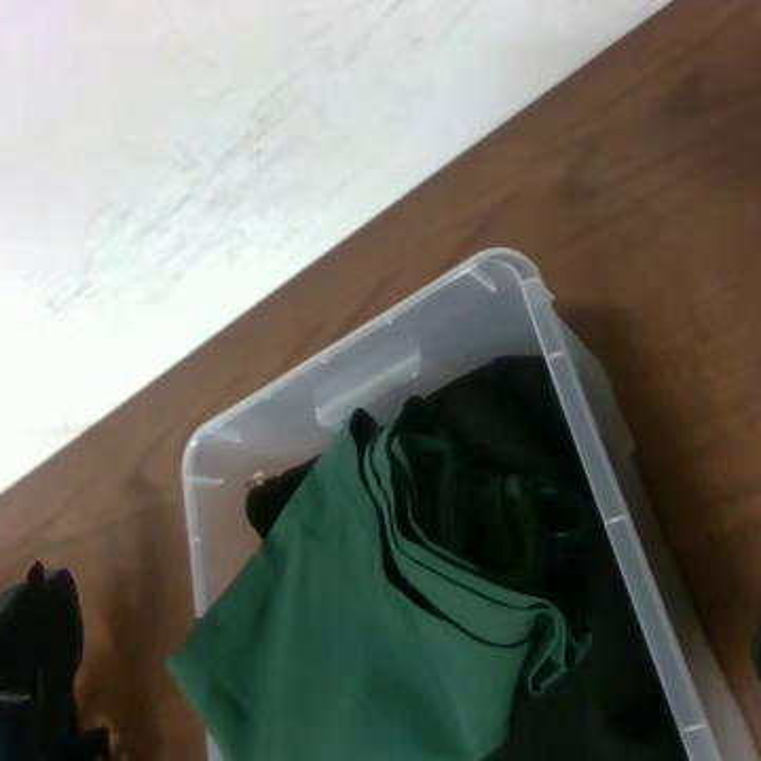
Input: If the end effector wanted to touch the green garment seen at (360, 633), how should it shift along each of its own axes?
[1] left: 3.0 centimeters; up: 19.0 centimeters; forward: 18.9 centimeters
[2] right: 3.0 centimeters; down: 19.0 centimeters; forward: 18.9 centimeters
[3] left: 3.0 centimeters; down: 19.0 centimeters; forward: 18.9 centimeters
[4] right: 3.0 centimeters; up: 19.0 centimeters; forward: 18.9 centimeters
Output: 3
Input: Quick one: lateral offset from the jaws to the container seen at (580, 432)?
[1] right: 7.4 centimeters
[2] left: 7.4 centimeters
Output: 1
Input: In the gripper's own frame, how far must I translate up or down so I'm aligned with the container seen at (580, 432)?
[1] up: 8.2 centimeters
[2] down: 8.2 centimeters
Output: 2
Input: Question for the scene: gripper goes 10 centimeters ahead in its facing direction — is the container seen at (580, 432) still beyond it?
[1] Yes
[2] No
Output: 1
